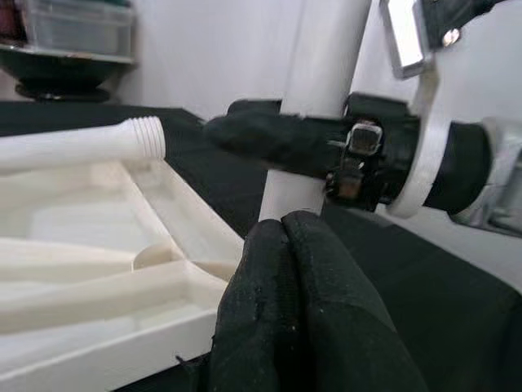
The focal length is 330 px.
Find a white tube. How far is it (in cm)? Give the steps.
Position in the image: (136, 139)
Opposite edges: (80, 129), (83, 163)
Size in pixels = √((83 − 80)² + (163 − 129)²) = 34 px
Physical size ≈ 3.6 cm
Depth = focal length × physical size ÷ size in pixels = 330 × 3.6 ÷ 34 = 34.9 cm
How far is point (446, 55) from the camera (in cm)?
13.5
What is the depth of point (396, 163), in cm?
15.6
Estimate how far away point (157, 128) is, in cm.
37.2
